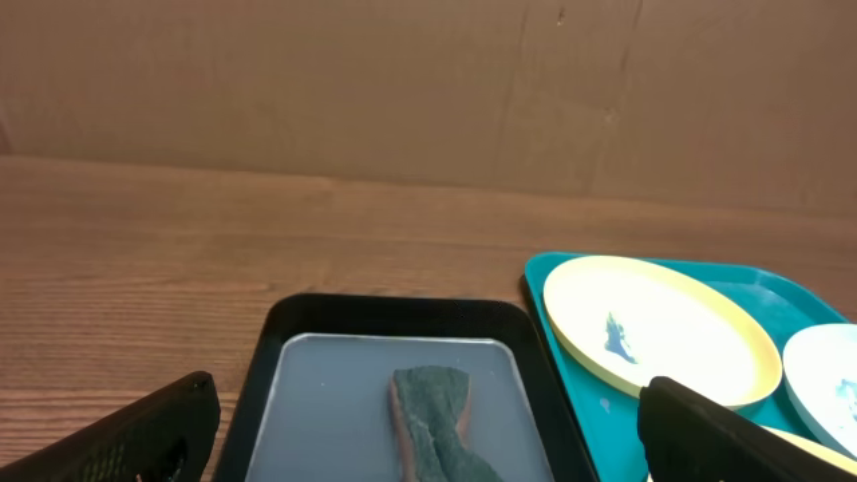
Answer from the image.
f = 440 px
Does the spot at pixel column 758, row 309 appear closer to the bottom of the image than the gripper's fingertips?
No.
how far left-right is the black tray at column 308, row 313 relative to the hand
9 centimeters left.
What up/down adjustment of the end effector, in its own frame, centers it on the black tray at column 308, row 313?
11 centimeters down.
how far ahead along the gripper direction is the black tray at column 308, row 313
19 centimeters.
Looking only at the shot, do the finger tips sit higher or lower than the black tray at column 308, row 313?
Lower.
